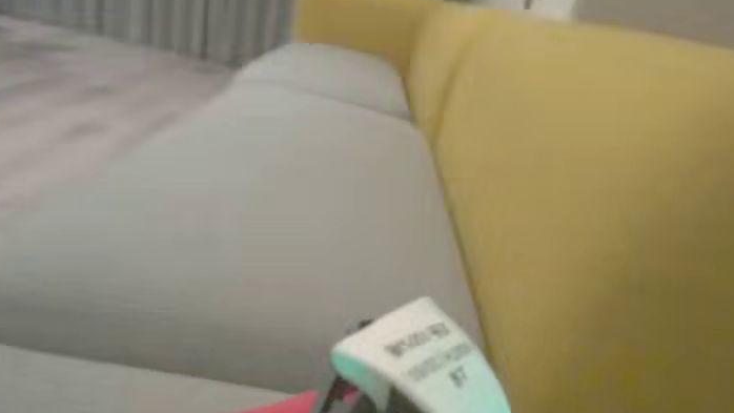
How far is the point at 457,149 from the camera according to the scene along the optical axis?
113.8 centimetres

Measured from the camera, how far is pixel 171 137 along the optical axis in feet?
2.891

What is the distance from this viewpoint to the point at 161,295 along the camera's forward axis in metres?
0.501

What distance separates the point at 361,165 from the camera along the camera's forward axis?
95.4cm

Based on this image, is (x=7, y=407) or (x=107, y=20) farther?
(x=107, y=20)

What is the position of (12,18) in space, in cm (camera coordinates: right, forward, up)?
(-209.3, 326.0, 110.0)

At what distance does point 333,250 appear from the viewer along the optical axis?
0.629 m

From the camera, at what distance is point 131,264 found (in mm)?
524

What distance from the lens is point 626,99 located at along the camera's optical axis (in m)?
0.516

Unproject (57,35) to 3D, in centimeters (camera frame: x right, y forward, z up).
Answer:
(-176.4, 314.8, 96.5)

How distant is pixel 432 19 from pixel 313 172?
157.9 centimetres

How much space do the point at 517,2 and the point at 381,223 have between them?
5.731ft

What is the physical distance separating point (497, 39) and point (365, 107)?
476 millimetres

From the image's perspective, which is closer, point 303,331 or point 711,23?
point 303,331

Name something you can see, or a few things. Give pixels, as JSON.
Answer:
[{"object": "small white tag", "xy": [440, 389]}]

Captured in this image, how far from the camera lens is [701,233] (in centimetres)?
40.5

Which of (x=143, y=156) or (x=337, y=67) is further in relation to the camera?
(x=337, y=67)

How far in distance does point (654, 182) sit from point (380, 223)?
0.387m
